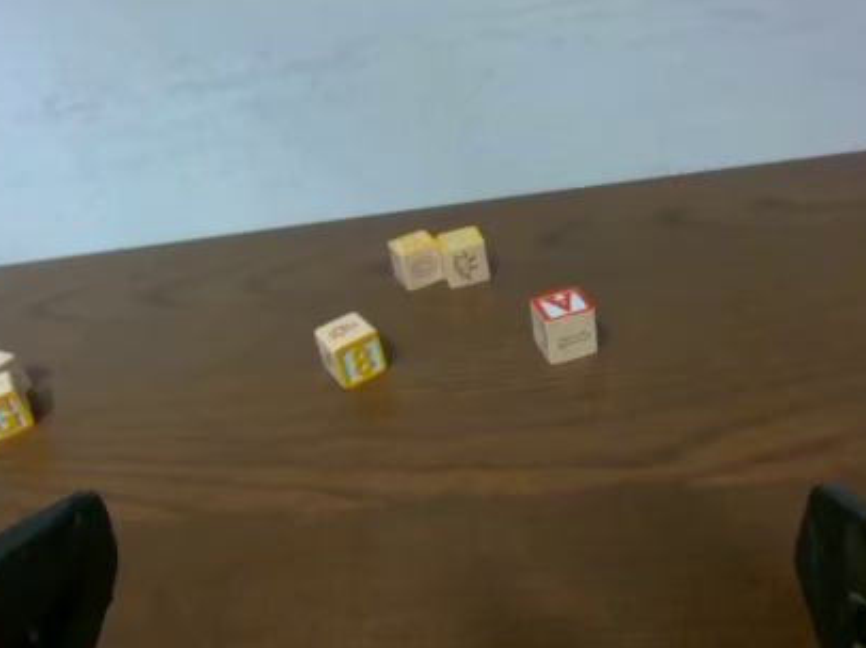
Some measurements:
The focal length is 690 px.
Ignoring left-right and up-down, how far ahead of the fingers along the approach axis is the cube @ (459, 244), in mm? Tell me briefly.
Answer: Approx. 371 millimetres.
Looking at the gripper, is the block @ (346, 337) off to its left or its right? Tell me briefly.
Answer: My answer: left.
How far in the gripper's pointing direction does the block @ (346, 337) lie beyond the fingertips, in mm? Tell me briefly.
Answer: Approximately 284 millimetres.
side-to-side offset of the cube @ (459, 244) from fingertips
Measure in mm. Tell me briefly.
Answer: For the cube @ (459, 244): 9 millimetres right.
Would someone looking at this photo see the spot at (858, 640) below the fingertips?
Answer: Yes.
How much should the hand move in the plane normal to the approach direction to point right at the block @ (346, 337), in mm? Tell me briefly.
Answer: Move 57 millimetres left and 118 millimetres down.
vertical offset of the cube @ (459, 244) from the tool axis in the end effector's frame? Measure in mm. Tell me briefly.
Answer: Shift 92 millimetres down.
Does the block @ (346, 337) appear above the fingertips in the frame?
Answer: Yes.
